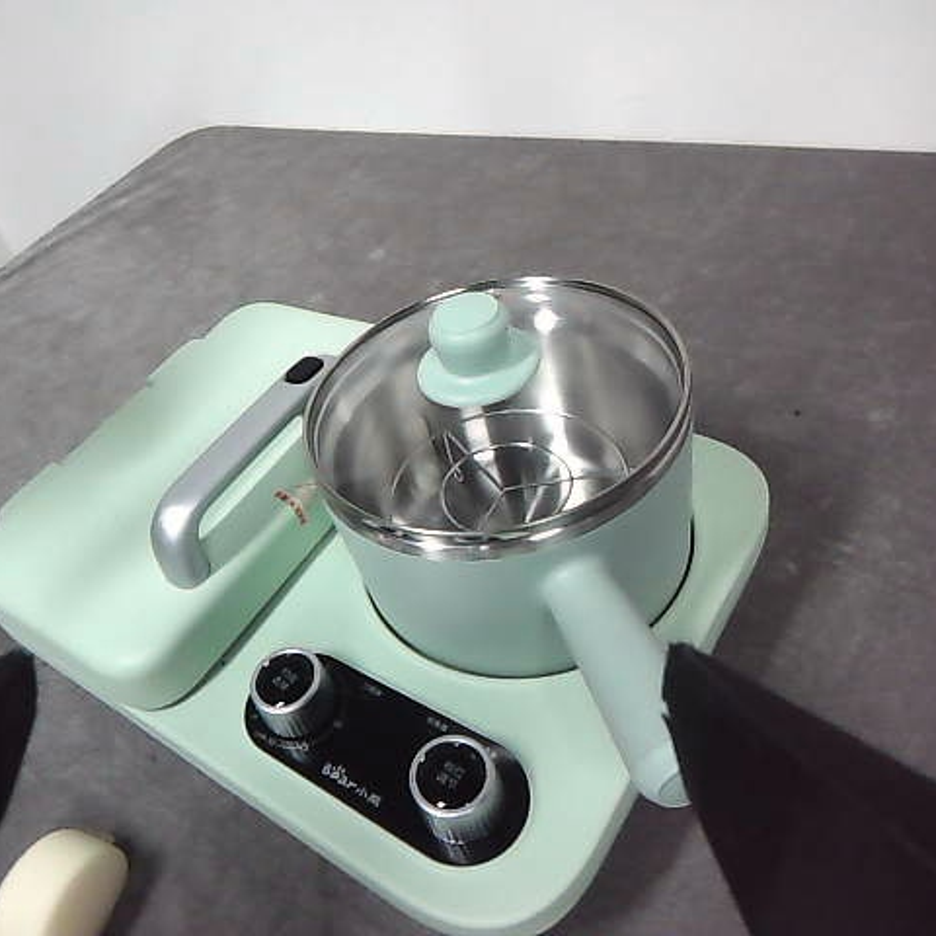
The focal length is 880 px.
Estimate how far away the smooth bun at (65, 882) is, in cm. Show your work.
True span ≈ 5.6 cm
Edge pixels: (0, 882), (125, 882)
Apparent span = 125 - 0 = 125 px
Depth = focal length × true span / apparent span = 880 × 5.6 / 125 = 39.4 cm
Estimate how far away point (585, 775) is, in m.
0.331
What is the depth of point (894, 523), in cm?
42.8
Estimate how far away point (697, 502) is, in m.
0.401
